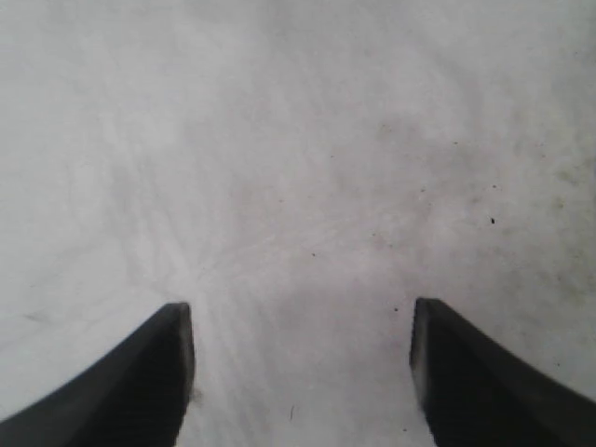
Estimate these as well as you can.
depth of pixel (371, 50)
Tell me briefly.
Roughly 22.8 cm from the viewpoint.
Give me the depth of pixel (15, 38). Tell me briefly.
Depth: 22.1 cm.
How far back from the lens is pixel (328, 251)? Tell me briefly.
Somewhere near 21.8 cm.
Give the 3D distance separating pixel (358, 58) and pixel (328, 251). Tell me briefly.
That's roughly 9.6 cm.
